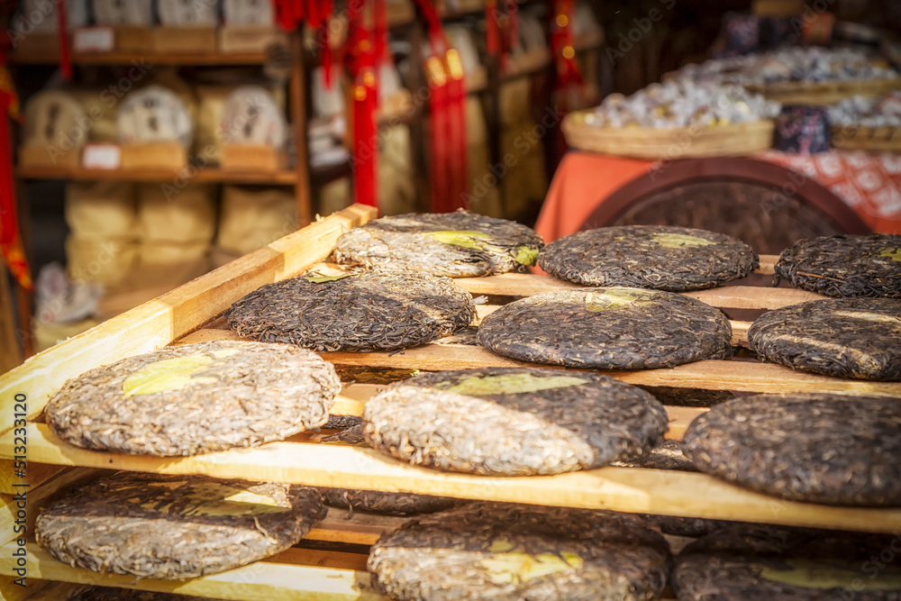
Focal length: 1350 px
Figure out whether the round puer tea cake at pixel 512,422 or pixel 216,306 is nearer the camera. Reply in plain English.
The round puer tea cake at pixel 512,422 is the nearer one.
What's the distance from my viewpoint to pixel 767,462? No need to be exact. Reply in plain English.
Depth: 86 cm.
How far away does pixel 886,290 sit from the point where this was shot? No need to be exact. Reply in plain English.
It's roughly 105 cm from the lens.
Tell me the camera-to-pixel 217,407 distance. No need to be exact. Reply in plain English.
Maybe 91 cm.
